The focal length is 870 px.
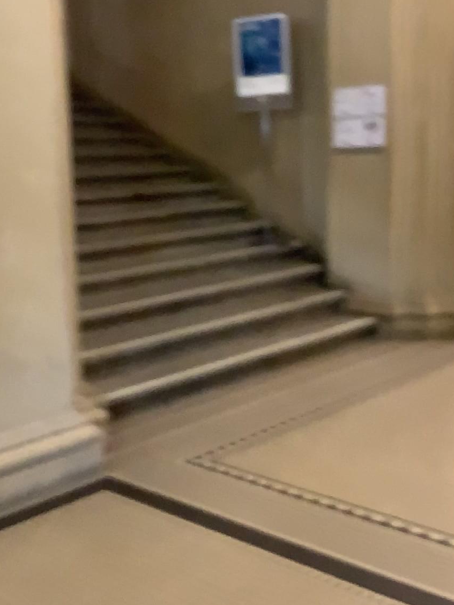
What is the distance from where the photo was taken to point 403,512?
3411 millimetres

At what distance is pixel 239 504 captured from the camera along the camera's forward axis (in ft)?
11.5

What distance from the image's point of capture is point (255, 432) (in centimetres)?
439

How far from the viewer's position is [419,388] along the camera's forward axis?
506 cm

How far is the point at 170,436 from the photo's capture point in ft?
14.3

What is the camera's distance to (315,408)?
4746 millimetres

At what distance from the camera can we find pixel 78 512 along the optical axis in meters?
3.46

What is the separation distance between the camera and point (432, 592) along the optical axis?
2.81 m
